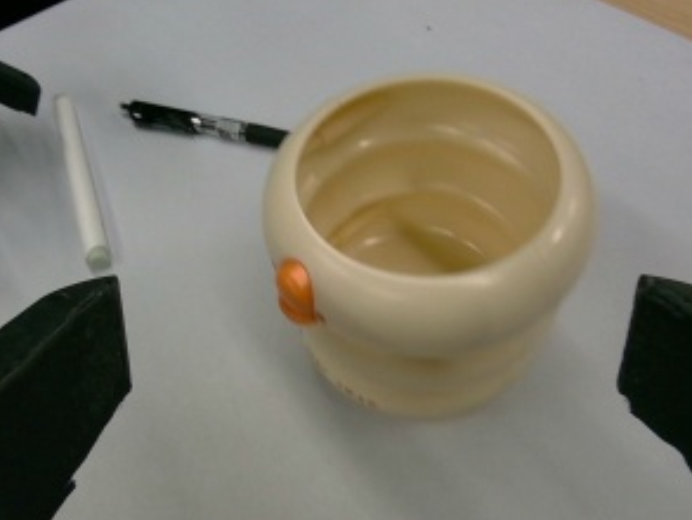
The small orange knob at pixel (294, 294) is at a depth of 5.7 inches.
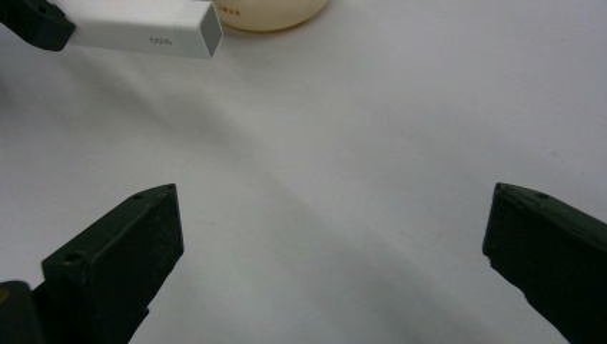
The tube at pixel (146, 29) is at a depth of 5.4 inches.
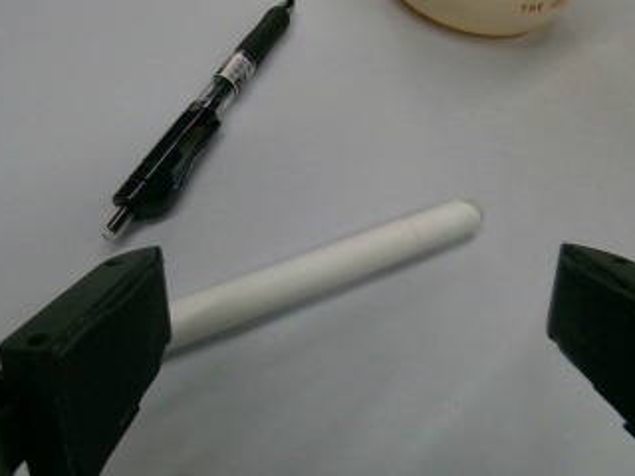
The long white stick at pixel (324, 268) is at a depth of 5.2 inches.
